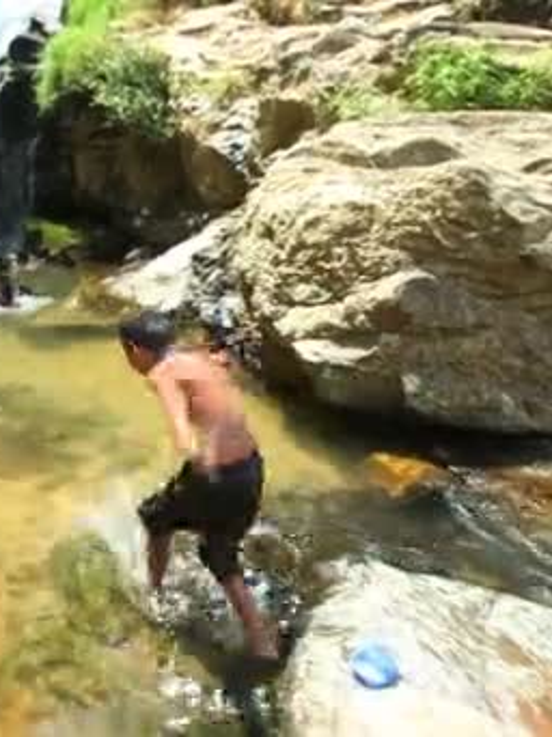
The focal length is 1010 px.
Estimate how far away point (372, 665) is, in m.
4.188
